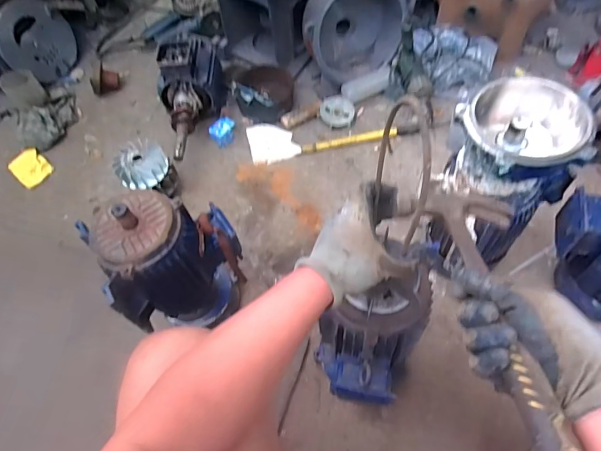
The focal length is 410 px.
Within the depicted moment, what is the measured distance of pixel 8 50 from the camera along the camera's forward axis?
1.306m

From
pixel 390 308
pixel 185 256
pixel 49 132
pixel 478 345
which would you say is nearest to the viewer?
pixel 478 345

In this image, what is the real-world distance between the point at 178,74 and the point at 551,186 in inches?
39.05

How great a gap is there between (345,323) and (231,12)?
1187 millimetres

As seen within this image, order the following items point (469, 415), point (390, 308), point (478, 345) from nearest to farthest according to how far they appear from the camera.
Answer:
1. point (478, 345)
2. point (390, 308)
3. point (469, 415)

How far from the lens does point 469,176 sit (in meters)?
0.763

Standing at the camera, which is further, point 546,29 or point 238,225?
point 546,29

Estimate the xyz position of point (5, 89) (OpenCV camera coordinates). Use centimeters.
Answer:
(-94.9, -43.7, 131.5)

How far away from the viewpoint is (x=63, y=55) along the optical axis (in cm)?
145.2

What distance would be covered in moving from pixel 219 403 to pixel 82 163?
1134 mm

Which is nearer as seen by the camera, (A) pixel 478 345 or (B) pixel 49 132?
(A) pixel 478 345

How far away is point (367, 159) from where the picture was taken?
3.996ft

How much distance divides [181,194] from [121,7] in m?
0.936

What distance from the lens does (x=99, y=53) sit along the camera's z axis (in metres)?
1.539

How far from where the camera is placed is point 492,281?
37.5 centimetres

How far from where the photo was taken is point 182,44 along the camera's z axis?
3.936 feet

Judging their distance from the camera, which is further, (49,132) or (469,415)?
(49,132)

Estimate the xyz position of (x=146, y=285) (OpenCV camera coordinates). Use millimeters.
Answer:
(-274, 106, 722)

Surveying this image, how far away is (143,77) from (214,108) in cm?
35.2

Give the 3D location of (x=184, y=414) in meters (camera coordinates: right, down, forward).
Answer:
(-0.099, 0.161, 0.345)

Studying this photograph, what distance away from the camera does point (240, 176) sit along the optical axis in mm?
1225

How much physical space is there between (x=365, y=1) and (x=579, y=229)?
39.79 inches

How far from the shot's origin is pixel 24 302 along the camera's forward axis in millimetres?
1304
